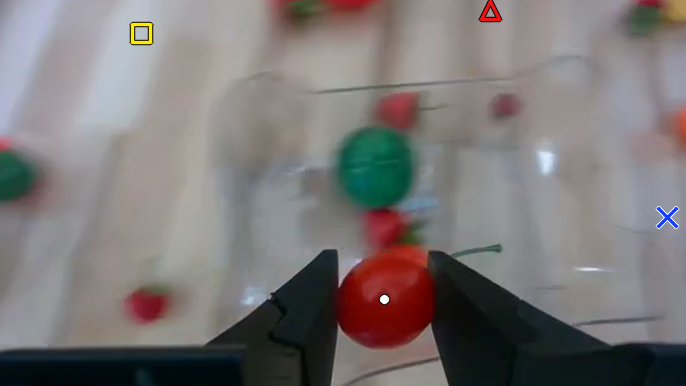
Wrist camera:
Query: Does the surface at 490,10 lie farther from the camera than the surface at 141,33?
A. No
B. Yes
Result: B
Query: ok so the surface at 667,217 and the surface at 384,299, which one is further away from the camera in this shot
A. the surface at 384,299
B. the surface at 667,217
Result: B
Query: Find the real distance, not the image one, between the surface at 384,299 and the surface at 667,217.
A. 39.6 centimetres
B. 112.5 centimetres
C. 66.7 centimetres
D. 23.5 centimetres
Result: A
